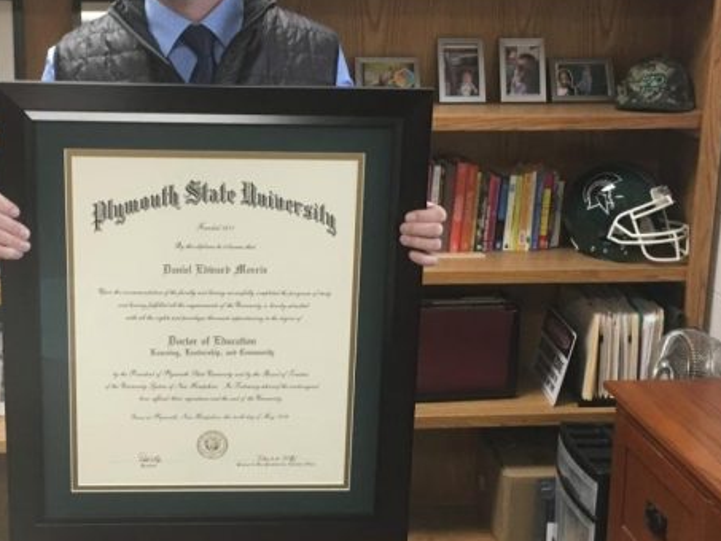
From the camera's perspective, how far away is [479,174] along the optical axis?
2.86m

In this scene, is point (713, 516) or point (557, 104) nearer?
point (713, 516)

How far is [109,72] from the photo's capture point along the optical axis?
1.71 meters

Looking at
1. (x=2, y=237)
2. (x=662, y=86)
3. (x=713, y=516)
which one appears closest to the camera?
(x=2, y=237)

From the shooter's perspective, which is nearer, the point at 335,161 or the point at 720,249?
the point at 335,161

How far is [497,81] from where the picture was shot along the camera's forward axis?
295 cm

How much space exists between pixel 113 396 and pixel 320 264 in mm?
343

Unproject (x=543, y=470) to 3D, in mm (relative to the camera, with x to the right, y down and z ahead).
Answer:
(454, 498, 2923)

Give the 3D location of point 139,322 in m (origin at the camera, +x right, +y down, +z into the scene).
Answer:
(-0.30, 0.07, 1.58)

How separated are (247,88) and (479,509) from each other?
1.94 meters

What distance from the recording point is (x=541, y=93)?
9.56 ft

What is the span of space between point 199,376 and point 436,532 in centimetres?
160

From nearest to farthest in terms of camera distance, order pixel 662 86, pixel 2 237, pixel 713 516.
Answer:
1. pixel 2 237
2. pixel 713 516
3. pixel 662 86

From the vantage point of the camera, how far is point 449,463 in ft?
10.5

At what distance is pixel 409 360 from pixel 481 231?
51.3 inches

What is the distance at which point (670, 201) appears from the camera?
281cm

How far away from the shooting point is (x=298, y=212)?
156cm

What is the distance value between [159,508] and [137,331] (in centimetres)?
26

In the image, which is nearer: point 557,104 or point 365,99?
point 365,99

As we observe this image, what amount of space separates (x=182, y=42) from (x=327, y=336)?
1.66ft

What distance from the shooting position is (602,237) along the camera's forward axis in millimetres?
2808

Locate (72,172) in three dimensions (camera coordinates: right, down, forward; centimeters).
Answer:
(-38, -13, 151)

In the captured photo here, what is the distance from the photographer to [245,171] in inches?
60.6
